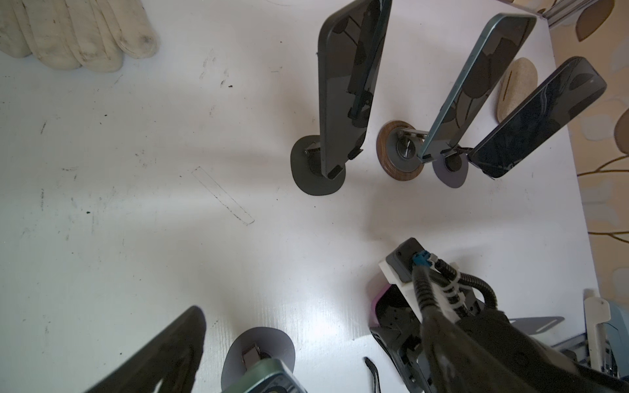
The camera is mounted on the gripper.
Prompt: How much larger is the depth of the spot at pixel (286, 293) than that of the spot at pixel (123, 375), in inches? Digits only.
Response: 8.4

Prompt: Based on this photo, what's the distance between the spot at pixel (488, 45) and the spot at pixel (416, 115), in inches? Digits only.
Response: 7.2

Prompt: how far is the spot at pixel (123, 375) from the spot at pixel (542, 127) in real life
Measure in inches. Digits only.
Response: 17.4

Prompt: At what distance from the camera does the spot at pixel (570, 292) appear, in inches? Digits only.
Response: 17.7

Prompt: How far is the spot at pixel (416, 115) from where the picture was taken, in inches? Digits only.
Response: 14.9

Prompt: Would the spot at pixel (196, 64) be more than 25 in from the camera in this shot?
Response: no

